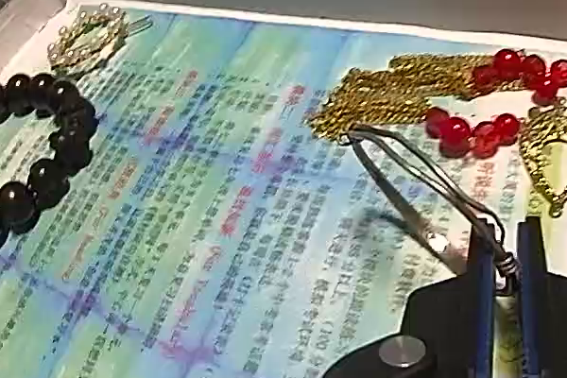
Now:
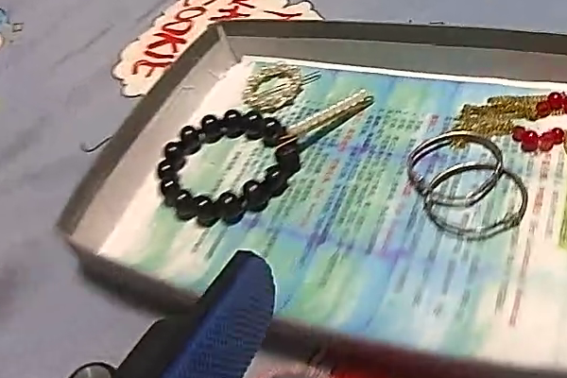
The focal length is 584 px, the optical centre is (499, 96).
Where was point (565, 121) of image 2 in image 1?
[523, 102]
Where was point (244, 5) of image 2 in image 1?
out of view
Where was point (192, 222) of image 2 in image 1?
out of view
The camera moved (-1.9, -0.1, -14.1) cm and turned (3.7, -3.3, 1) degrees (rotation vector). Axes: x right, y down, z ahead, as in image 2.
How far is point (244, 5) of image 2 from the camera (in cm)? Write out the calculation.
In image 1: out of view, so can't triangulate
Depth by eye ≈ 42.4 cm
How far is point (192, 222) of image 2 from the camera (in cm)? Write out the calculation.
In image 1: out of view, so can't triangulate
Depth by eye ≈ 27.5 cm
